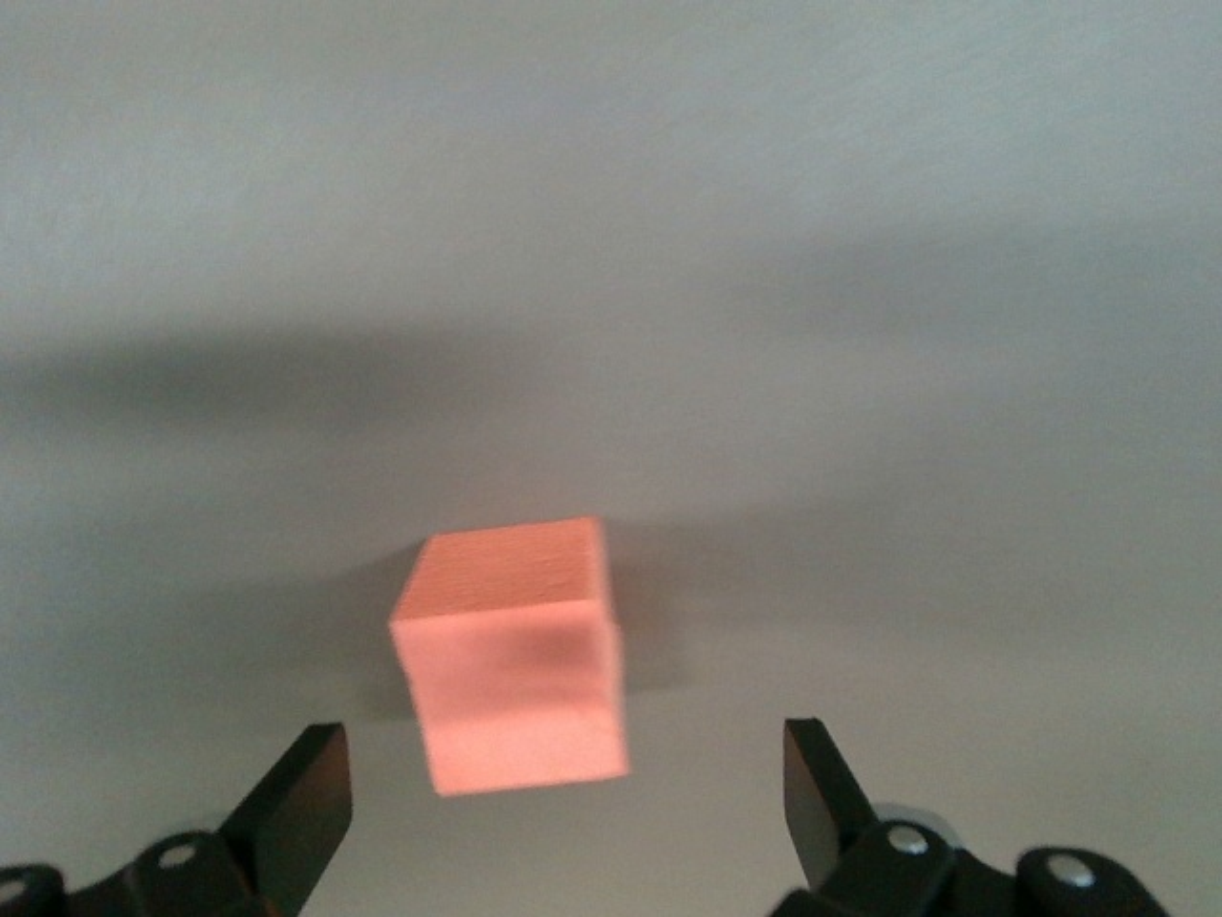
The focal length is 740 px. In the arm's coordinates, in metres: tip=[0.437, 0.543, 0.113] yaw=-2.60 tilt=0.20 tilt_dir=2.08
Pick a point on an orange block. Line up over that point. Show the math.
Orange block: pixel (512, 654)
Spot straight below the gripper: (575, 633)
Offset right in the image: about -0.017 m
Offset up in the image: about -0.006 m
Image right, in the arm's axes = (cos(yaw), sin(yaw)) = (cos(-2.60), sin(-2.60)) = (-0.857, -0.516)
Image up, in the arm's axes = (-sin(yaw), cos(yaw)) = (0.516, -0.857)
Move = offset right * image right + offset up * image up = -0.017 * (-0.857, -0.516) + (-0.006) * (0.516, -0.857) = (0.011, 0.014) m
Goal = tip + move = (0.437, 0.543) + (0.011, 0.014) = (0.448, 0.557) m
Distance to move = sqrt(0.011^2 + 0.014^2) = 0.018 m
Already lined up (within 0.02 m)? 0.018 < 0.02, so yes
